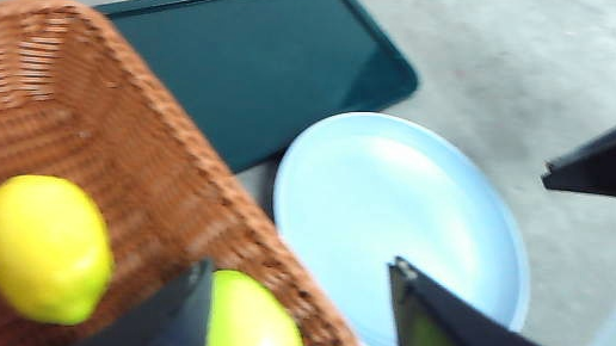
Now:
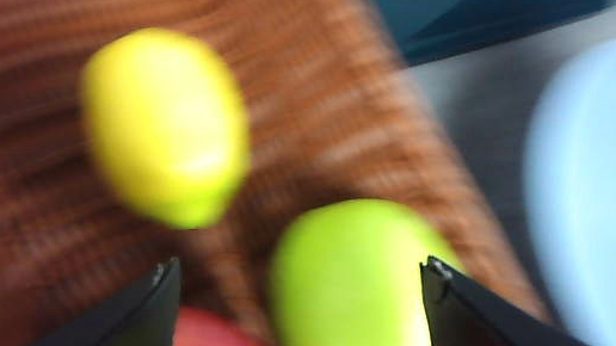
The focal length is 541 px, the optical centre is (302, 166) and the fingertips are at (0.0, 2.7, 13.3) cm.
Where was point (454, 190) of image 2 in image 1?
[286, 252]
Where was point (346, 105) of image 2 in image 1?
[200, 201]
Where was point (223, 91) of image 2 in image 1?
[90, 211]
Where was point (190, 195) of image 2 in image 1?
[71, 294]
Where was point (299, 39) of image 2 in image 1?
[155, 158]
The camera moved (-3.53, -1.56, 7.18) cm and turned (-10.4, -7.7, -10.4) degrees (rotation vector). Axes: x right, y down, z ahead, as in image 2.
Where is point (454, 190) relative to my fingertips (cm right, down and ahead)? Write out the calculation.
Same point in image 1: (286, 252)
Lens distortion: small
Corrected for the turn = (286, 252) rotated by (10.4, 7.7, 10.4) degrees = (352, 156)
Disparity in x = 352 − 454 = -102 px
Pixels from centre = 352 − 302 = 50 px
Depth = (focal length × move right − pixels from centre × move ahead) ÷ disparity = (541 × (-3.53) − 50 × 7.18) ÷ (-102) = (-1909.73 − 359) ÷ (-102) = -2268.73 ÷ (-102) = 22.2 cm
Right of the camera = (x − centre x) × depth ÷ focal length = (454 − 302) × 22.2 ÷ 541 = 6.2 cm
Down from the camera = (y − centre y) × depth ÷ focal length = (190 − 166) × 22.2 ÷ 541 = 1.0 cm
Offset = (right, down, depth) − fingertips = (6.2, 1.0, 22.2) − (0.0, 2.7, 13.3) = (6.2, -1.7, 8.9) cm
Between the fingers? no
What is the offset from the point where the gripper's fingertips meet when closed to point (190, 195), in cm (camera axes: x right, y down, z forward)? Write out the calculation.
Same point in image 1: (71, 294)
Lens distortion: small
Corrected for the turn = (71, 294) rotated by (10.4, 7.7, 10.4) degrees = (147, 156)
Disparity in x = 147 − 190 = -43 px
Pixels from centre = 147 − 302 = -155 px
Depth = (focal length × move right − pixels from centre × move ahead) ÷ disparity = (541 × (-3.53) − (-155) × 7.18) ÷ (-43) = (-1909.73 − (-1112.9)) ÷ (-43) = -796.83 ÷ (-43) = 18.5 cm
Right of the camera = (x − centre x) × depth ÷ focal length = (190 − 302) × 18.5 ÷ 541 = -3.8 cm
Down from the camera = (y − centre y) × depth ÷ focal length = (195 − 166) × 18.5 ÷ 541 = 1.0 cm
Offset = (right, down, depth) − fingertips = (-3.8, 1.0, 18.5) − (0.0, 2.7, 13.3) = (-3.8, -1.7, 5.2) cm
Between the fingers? no
